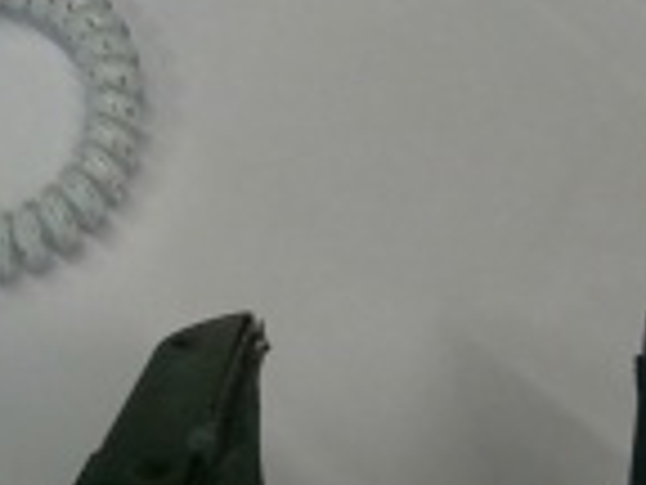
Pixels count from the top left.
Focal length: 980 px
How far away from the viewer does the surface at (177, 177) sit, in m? approx. 0.149 m
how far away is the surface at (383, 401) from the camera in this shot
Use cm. approx. 13.7 cm
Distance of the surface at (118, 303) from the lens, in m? approx. 0.145 m
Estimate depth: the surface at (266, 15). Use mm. approx. 156 mm
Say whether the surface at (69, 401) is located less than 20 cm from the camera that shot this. yes
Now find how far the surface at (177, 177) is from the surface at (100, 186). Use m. approx. 0.011 m
